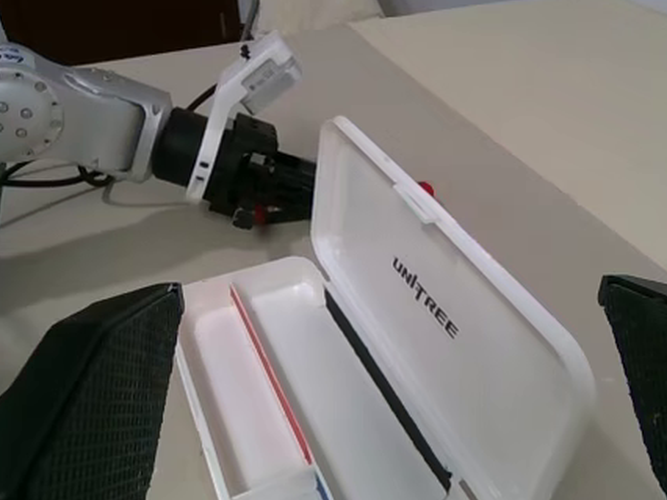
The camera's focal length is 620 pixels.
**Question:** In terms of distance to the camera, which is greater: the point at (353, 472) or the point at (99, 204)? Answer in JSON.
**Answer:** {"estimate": "point at (99, 204)"}

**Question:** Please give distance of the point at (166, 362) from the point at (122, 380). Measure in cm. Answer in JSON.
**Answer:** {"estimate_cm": 1.6}

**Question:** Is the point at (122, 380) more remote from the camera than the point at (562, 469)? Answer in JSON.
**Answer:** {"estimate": false}

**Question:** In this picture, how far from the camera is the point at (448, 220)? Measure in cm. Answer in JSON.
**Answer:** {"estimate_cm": 23.5}

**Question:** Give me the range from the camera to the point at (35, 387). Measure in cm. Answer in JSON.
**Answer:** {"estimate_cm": 6.6}

